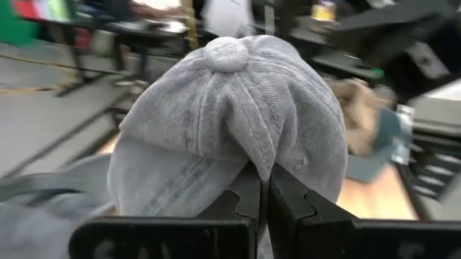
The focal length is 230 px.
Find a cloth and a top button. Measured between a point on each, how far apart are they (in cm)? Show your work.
Cloth: pixel (240, 106), depth ≈ 9.6 cm
Top button: pixel (226, 54), depth ≈ 10.5 cm
Difference across the image ≈ 2.6 cm
Depth difference = 10.5 − 9.6 = 0.9 cm
Total distance = √(difference across the image² + depth difference²) = √(2.6² + 0.9²) = 2.8 cm
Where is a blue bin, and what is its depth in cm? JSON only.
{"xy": [365, 167], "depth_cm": 49.6}
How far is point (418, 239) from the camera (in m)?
0.034
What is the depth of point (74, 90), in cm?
286.5
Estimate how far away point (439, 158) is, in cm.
66.6
